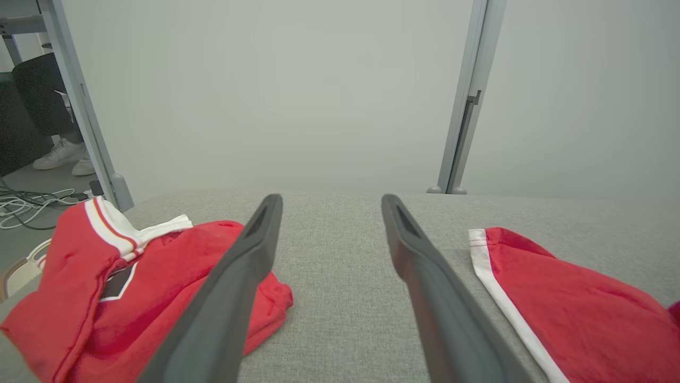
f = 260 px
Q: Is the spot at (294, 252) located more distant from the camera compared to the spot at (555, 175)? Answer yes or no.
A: no
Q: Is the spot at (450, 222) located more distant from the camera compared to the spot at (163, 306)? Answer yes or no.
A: yes
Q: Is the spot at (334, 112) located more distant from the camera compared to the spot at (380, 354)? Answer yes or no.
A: yes
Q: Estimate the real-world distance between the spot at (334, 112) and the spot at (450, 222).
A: My estimate is 41.6 centimeters.
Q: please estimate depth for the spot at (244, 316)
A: Estimated at 6.6 centimeters.
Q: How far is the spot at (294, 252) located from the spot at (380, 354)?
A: Close to 13.6 centimeters.
